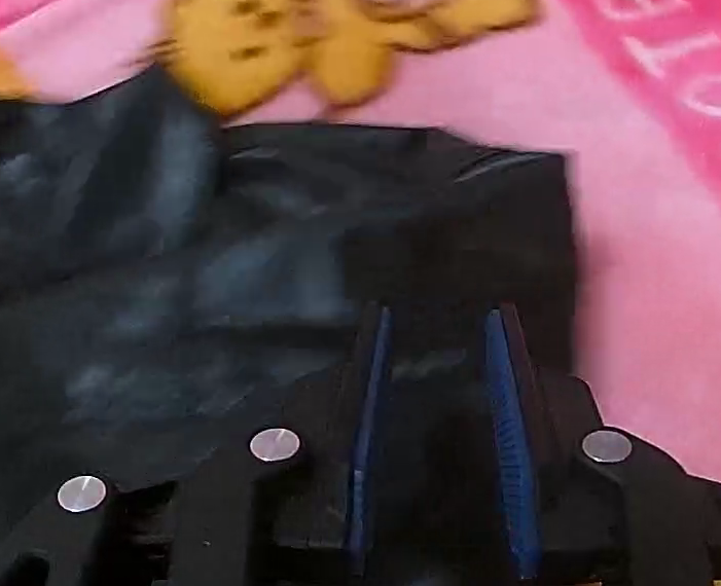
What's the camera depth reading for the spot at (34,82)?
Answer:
About 35.0cm from the camera.
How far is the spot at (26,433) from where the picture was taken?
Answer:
About 17.5cm from the camera.
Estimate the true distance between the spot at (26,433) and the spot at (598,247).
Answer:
About 19.5cm, straight-line.
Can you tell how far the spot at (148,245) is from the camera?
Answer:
I'd say 22.0cm.
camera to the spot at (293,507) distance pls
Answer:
Looks like 7.4cm.
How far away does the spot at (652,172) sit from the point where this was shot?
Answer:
Its depth is about 21.0cm.
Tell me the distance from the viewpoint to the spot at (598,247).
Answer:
That's 20.1cm.
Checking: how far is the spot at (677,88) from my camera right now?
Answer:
Around 22.8cm.
